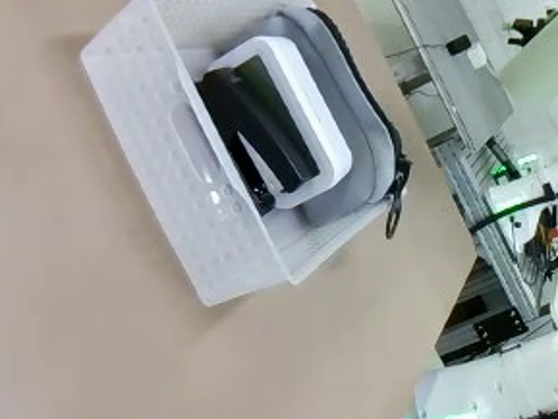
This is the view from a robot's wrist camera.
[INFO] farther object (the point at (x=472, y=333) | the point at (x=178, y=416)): point at (x=472, y=333)
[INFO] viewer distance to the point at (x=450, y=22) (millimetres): 2260
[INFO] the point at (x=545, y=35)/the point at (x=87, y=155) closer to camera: point at (x=87, y=155)
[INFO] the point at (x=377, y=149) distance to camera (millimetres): 594
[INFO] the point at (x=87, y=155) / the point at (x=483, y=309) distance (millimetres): 1837
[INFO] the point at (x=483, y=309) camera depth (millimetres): 2075
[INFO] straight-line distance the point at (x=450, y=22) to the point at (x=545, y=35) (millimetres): 1566
